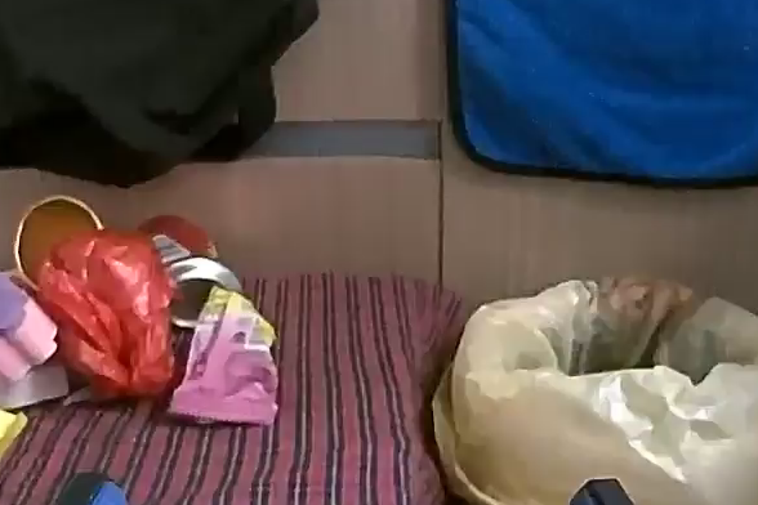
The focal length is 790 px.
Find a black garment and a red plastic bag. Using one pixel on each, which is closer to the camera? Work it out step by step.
Black garment: at (116, 59), depth ≈ 51.6 cm
Red plastic bag: at (101, 286), depth ≈ 42.4 cm
Compare the depths: 42.4 < 51.6
Answer: red plastic bag
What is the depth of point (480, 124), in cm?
54.0
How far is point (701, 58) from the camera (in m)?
0.51
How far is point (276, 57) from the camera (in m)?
0.52
